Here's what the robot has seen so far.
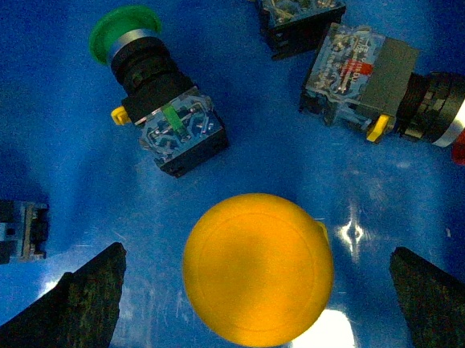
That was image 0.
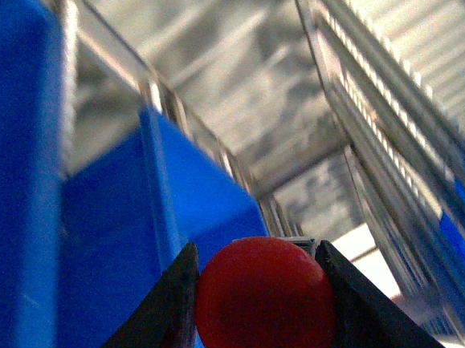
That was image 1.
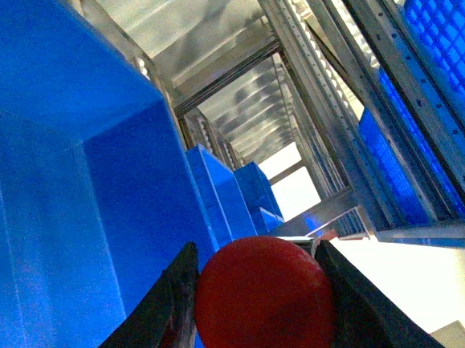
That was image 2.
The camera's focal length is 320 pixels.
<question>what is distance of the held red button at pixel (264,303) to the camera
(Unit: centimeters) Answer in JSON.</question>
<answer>{"result_cm": 8.0}</answer>
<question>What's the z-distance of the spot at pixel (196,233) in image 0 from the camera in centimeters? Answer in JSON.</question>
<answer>{"result_cm": 8.7}</answer>
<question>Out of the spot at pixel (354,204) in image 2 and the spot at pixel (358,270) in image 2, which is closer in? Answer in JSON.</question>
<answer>{"result": "spot at pixel (358,270) in image 2"}</answer>
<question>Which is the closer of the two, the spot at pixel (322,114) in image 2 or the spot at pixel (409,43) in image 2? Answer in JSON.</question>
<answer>{"result": "spot at pixel (409,43) in image 2"}</answer>
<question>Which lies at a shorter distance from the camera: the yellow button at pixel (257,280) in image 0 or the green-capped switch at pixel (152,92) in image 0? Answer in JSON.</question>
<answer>{"result": "yellow button"}</answer>
